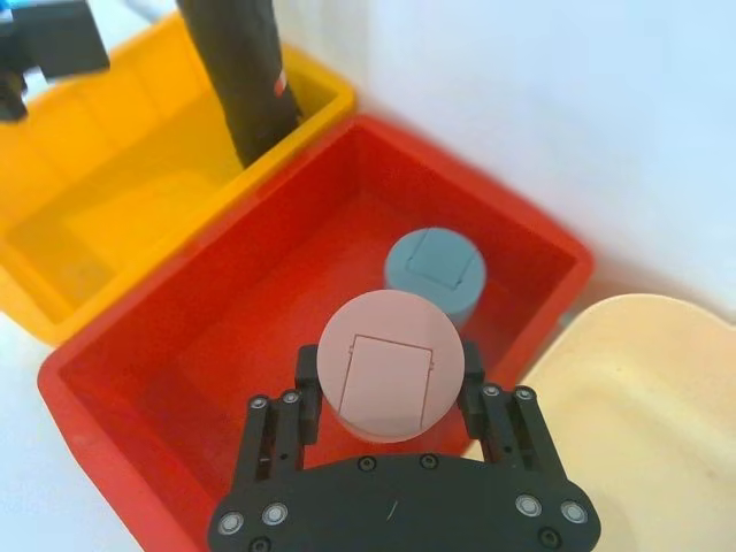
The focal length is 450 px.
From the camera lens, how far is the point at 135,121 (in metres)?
0.365

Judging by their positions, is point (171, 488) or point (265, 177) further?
point (265, 177)

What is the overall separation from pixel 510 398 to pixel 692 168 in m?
0.132

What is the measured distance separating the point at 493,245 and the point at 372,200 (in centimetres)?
10.2

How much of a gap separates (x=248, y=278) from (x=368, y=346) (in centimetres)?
17.1

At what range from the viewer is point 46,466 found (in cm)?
26.5

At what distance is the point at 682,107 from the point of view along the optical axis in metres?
0.178

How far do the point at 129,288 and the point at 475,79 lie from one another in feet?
0.706

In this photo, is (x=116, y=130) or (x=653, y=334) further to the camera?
(x=116, y=130)

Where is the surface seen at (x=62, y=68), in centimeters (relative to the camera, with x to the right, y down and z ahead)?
(-9.1, -6.1, 13.3)

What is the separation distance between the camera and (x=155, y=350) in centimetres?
26.8

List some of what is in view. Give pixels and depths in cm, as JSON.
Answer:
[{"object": "blue jar", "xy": [436, 275], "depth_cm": 22.1}, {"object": "pink jar", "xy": [391, 366], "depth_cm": 14.8}]

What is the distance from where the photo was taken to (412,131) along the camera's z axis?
0.298m

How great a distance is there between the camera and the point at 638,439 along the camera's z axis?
0.258 meters

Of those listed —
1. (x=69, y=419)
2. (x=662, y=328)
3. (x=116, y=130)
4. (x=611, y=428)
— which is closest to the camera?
(x=69, y=419)

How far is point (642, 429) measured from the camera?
260 mm

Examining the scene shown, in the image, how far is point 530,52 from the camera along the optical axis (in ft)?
0.679

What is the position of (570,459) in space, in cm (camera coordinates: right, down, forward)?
(11.5, 10.5, 25.6)
